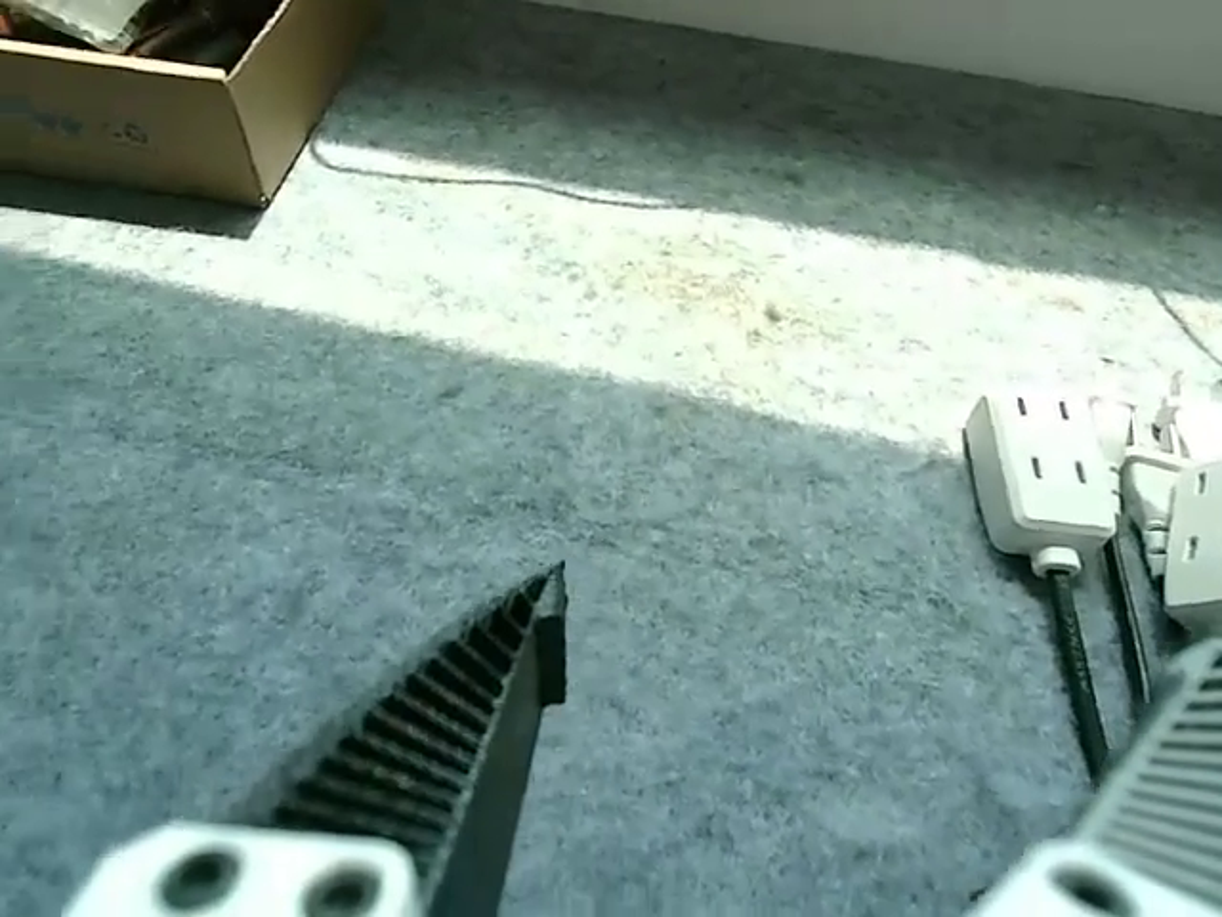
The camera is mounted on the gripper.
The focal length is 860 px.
<question>Which sits in front relative to the camera, the cardboard box at <201, 132> or the white plug at <1045, 482>? Answer in JSON.</question>
<answer>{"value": "white plug"}</answer>
<question>Determine the length of the white plug at <1045, 482>. Measure in cm. Answer in JSON.</question>
<answer>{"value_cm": 5.3}</answer>
